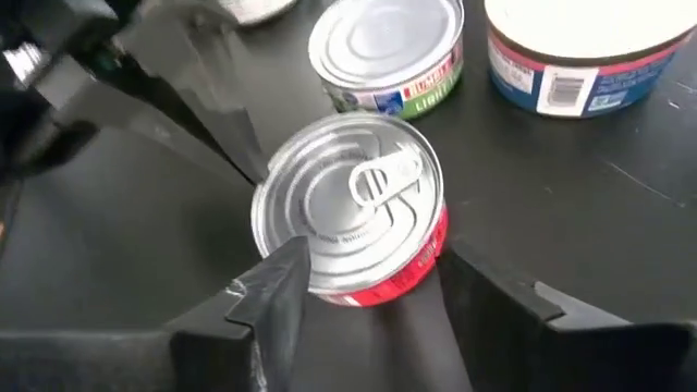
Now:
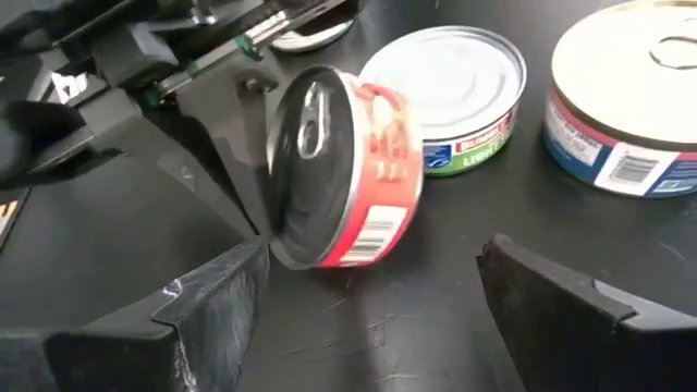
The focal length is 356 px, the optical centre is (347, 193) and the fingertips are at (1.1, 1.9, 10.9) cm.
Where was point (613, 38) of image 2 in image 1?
out of view
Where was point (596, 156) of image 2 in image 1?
[532, 83]
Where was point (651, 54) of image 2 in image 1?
out of view
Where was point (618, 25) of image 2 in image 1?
out of view
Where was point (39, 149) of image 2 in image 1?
[16, 139]
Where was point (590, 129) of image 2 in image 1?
[521, 57]
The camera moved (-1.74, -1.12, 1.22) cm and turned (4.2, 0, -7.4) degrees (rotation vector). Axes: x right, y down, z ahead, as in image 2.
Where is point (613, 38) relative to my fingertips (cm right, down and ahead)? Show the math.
Match in image 1: out of view, so can't triangulate
Depth ≈ 15.7 cm
Right of the camera ≈ 12.0 cm
Down from the camera ≈ -6.9 cm
From the fingertips = (right, down, depth) - fingertips = (12.0, -6.9, 15.7) - (1.1, 1.9, 10.9) = (10.9, -8.8, 4.8) cm
Between the fingers? no
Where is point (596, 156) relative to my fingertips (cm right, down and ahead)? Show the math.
Match in image 1: (532, 83)
Lens distortion: small
Without the rotation = (532, 83) rotated by (-4.2, 0, 7.4) degrees = (540, 135)
Shift in x = 540 - 596 = -56 px
Pixels from centre = 540 - 347 = 193 px
Depth = (focal length × move right - pixels from centre × move ahead) / shift = (356 × (-1.74) - 193 × 1.22) / (-56) = (-619.44 - 235.46) / (-56) = -854.9 / (-56) = 15.3 cm
Right of the camera ≈ 10.9 cm
Down from the camera ≈ -1.6 cm
From the fingertips = (right, down, depth) - fingertips = (10.9, -1.6, 15.3) - (1.1, 1.9, 10.9) = (9.8, -3.5, 4.4) cm
Between the fingers? no
